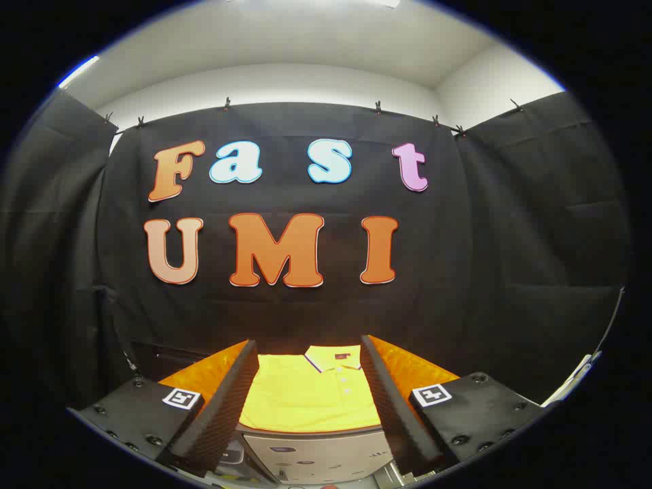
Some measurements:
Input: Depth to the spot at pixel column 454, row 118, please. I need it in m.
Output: 1.196 meters.
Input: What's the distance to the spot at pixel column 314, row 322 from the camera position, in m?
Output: 0.856 meters.
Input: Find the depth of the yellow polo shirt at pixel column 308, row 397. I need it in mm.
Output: 329 millimeters.
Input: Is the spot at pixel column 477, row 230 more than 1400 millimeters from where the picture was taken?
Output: No.
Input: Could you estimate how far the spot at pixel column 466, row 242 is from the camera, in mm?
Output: 989 millimeters.
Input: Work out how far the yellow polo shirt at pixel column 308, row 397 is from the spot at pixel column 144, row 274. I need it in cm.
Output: 93.7 centimeters.
